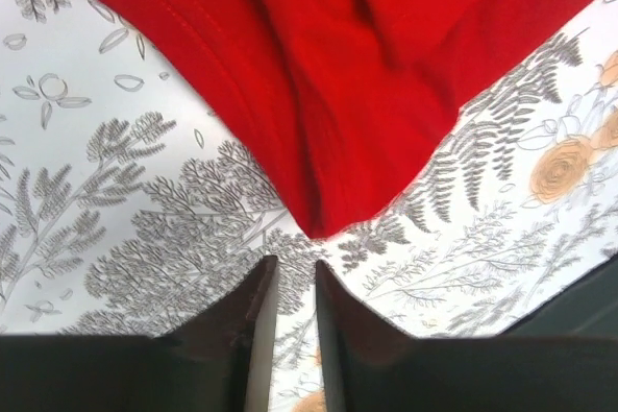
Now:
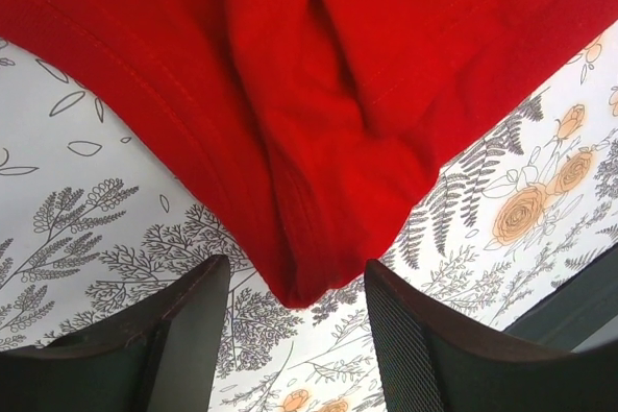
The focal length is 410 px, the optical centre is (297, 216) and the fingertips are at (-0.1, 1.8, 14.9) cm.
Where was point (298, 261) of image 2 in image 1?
[322, 196]
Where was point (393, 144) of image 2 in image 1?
[412, 78]
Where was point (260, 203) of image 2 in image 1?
[284, 136]
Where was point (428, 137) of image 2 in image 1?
[448, 72]
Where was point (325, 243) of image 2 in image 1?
[348, 177]
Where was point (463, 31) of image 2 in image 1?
out of view
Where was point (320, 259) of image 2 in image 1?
[343, 193]
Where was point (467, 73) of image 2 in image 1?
[488, 7]
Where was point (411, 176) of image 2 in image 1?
[431, 112]
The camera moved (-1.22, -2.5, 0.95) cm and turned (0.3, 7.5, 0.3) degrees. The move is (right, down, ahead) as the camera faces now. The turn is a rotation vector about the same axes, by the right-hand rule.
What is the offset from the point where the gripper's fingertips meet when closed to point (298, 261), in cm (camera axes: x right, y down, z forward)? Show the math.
Match in image 1: (322, 196)
Lens distortion: small
With the camera's turn undone = (322, 196) rotated by (-0.3, -7.5, -0.3) degrees = (268, 198)
Parallax in y = 198 - 261 = -63 px
Pixels from centre = 198 - 216 = -18 px
Depth = (focal length × move down - pixels from centre × move ahead) / parallax = (410 × (-2.5) - (-18) × 0.95) / (-63) = (-1025 - (-17.1)) / (-63) = -1007.9 / (-63) = 16.0 cm
Right of the camera = (x - centre x) × depth / focal length = (298 - 297) × 16.0 / 410 = 0.0 cm
Down from the camera = (y - centre y) × depth / focal length = (261 - 216) × 16.0 / 410 = 1.8 cm
Offset = (right, down, depth) - fingertips = (0.0, 1.8, 16.0) - (-0.1, 1.8, 14.9) = (0.1, 0.0, 1.1) cm
Between the fingers? maybe
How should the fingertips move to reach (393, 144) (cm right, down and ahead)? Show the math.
Match in image 1: (412, 78)
Lens distortion: small
With the camera's turn undone = (412, 78) rotated by (-0.3, -7.5, -0.3) degrees = (355, 84)
Parallax in y = 84 - 144 = -60 px
Pixels from centre = 84 - 216 = -132 px
Depth = (focal length × move down - pixels from centre × move ahead) / parallax = (410 × (-2.5) - (-132) × 0.95) / (-60) = (-1025 - (-125.4)) / (-60) = -899.6 / (-60) = 15.0 cm
Right of the camera = (x - centre x) × depth / focal length = (393 - 297) × 15.0 / 410 = 3.5 cm
Down from the camera = (y - centre y) × depth / focal length = (144 - 216) × 15.0 / 410 = -2.6 cm
Offset = (right, down, depth) - fingertips = (3.5, -2.6, 15.0) - (-0.1, 1.8, 14.9) = (3.6, -4.4, 0.1) cm
Between the fingers? no
